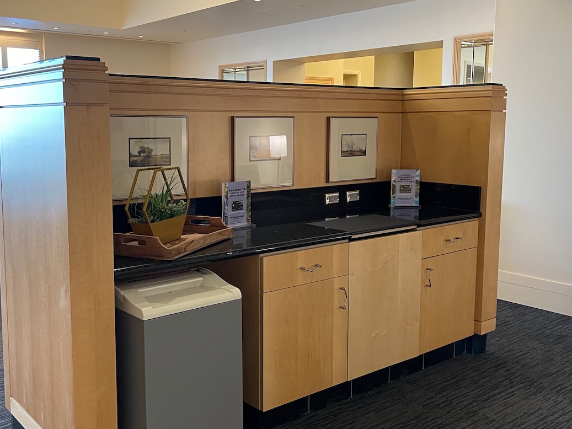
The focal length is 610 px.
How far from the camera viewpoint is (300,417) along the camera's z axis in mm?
3009

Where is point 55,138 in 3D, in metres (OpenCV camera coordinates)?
(-0.80, -0.27, 2.09)

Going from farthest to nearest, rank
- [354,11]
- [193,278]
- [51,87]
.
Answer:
[354,11], [193,278], [51,87]

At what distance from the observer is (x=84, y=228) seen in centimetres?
210

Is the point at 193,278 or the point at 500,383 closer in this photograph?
the point at 193,278

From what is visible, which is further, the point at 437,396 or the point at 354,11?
the point at 354,11

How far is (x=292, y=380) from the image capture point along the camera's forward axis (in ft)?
9.44

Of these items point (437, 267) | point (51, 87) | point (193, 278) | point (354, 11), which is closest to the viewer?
point (51, 87)

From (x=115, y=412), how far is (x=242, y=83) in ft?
5.75

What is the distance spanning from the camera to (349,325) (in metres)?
3.10

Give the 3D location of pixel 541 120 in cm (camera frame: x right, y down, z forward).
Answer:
(199, -74, 495)

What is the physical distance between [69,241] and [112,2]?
8.58 meters

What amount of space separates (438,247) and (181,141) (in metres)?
1.58

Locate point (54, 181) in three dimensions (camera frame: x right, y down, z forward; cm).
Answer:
(-82, -12, 213)

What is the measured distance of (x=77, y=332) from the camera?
213 cm

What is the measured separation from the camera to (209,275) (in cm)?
255

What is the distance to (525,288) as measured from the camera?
5.16 m

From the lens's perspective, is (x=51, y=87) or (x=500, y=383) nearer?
(x=51, y=87)

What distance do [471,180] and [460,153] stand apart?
0.60 feet

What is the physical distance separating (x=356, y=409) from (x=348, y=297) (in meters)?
0.57

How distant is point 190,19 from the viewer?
8990 mm

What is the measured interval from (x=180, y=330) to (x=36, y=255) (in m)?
0.65

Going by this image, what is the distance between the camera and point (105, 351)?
87.1 inches
